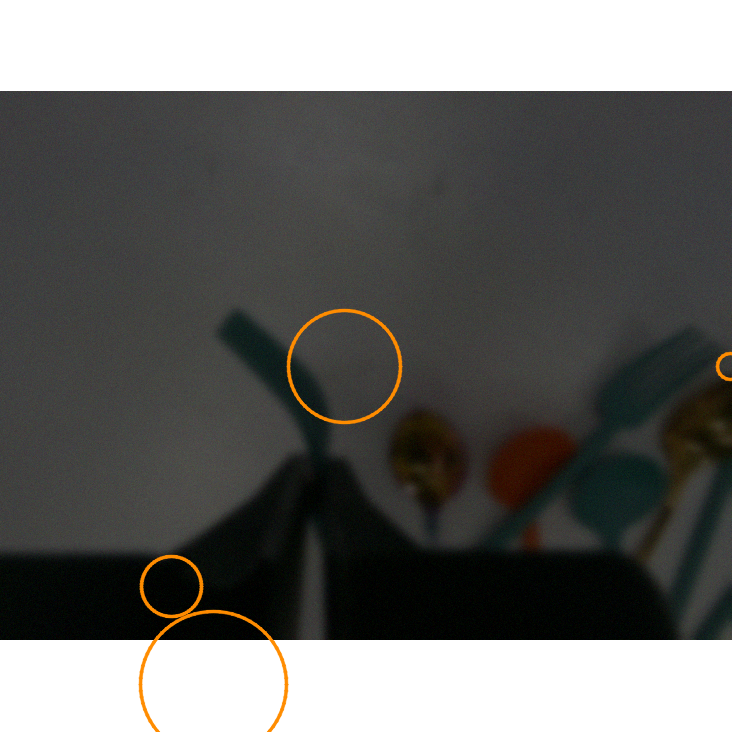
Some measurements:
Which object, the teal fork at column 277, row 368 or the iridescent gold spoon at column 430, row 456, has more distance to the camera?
the iridescent gold spoon

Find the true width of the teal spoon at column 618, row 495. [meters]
0.042 m

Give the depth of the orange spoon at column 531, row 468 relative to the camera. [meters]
0.220 m

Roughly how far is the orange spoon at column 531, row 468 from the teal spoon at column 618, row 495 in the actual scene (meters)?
0.043 m

